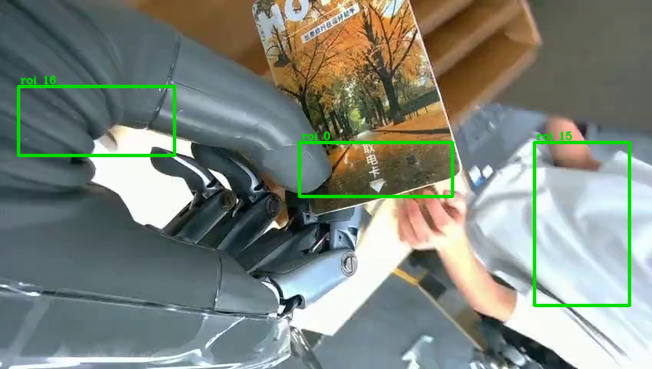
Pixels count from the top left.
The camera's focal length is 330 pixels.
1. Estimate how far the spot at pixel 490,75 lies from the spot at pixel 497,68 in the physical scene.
0.6 cm
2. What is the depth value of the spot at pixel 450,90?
20.3 cm
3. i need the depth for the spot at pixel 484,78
20.1 cm
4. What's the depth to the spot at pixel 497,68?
20.1 cm
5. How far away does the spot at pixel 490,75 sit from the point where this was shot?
20.1 cm
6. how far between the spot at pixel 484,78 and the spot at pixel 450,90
2.1 cm
